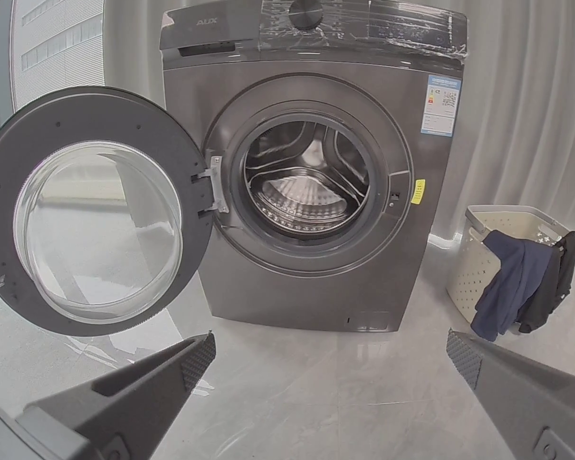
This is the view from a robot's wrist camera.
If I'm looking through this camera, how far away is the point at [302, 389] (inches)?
23.2 inches.
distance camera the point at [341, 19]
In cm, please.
32.5 centimetres.
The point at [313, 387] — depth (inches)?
23.3 inches.
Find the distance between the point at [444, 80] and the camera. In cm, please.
34.1 centimetres.
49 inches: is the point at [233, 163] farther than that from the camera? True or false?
False.
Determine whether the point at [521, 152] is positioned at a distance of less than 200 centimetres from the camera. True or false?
True.
